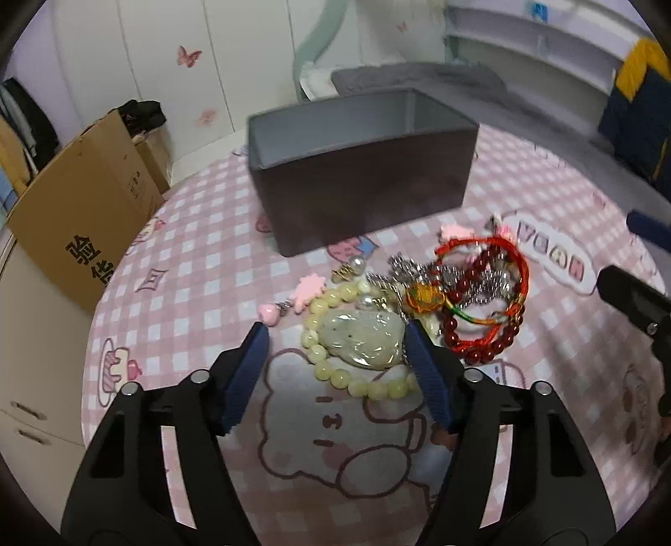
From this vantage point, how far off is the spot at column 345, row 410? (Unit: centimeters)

Around 10.4 centimeters.

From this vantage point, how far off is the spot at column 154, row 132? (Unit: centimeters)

Around 81.8 centimeters.

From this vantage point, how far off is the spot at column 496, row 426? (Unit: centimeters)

Around 5.0 centimeters.

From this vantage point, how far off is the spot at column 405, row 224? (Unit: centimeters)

Around 17.3 centimeters.

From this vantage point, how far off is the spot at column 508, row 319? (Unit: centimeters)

Around 11.3 centimeters.

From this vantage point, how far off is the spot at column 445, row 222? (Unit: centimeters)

Around 17.1 centimeters.

